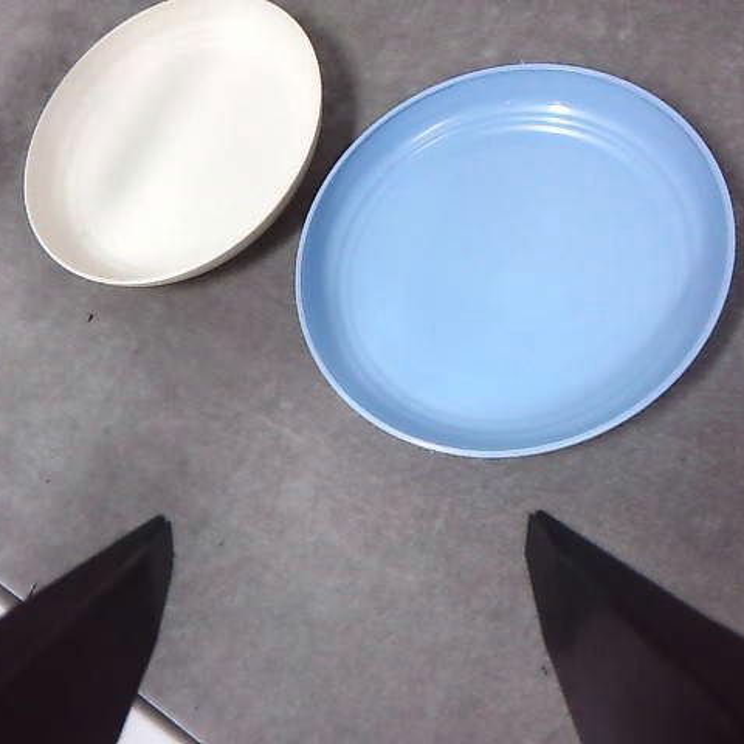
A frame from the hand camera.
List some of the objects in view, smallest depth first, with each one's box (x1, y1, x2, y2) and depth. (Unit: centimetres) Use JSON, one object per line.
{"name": "blue oval plate", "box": [296, 65, 735, 457], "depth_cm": 34.1}
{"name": "white oval bowl", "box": [25, 0, 321, 285], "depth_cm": 43.9}

